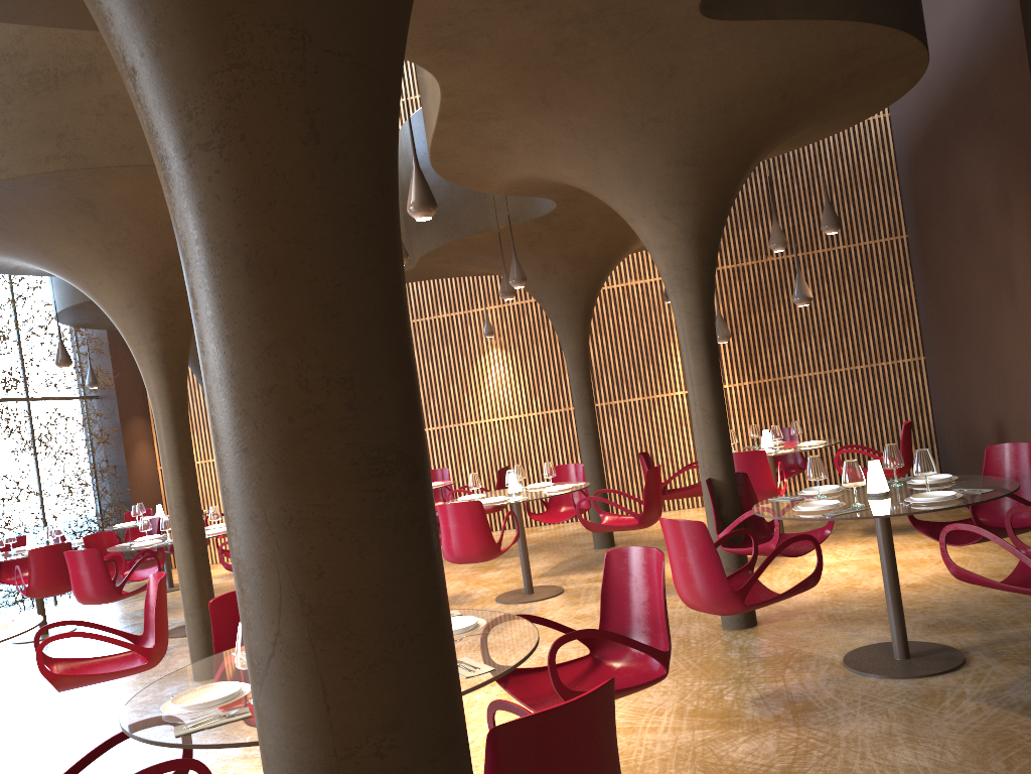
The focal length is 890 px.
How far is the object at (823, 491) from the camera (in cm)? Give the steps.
Edges: (799, 491), (843, 488)
True span ≈ 32.4 cm
Apparent span = sqrt((843 - 799)^2 + (491 - 488)^2) = 44 px
Depth = focal length * true span / apparent span = 890 * 32.4 / 44 = 655.4 cm
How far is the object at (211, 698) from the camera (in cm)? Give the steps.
Edges: (161, 707), (249, 686)
True span ≈ 34.5 cm
Apparent span = sqrt((249 - 161)^2 + (707 - 686)^2) = 90 px
Depth = focal length * true span / apparent span = 890 * 34.5 / 90 = 341.2 cm
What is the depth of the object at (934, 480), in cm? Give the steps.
Edges: (908, 483), (956, 476)
True span ≈ 34.6 cm
Apparent span = sqrt((956 - 908)^2 + (483 - 476)^2) = 49 px
Depth = focal length * true span / apparent span = 890 * 34.6 / 49 = 628.4 cm
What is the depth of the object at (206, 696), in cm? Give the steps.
Edges: (162, 706), (249, 687)
True span ≈ 33.9 cm
Apparent span = sqrt((249 - 162)^2 + (706 - 687)^2) = 89 px
Depth = focal length * true span / apparent span = 890 * 33.9 / 89 = 339.0 cm
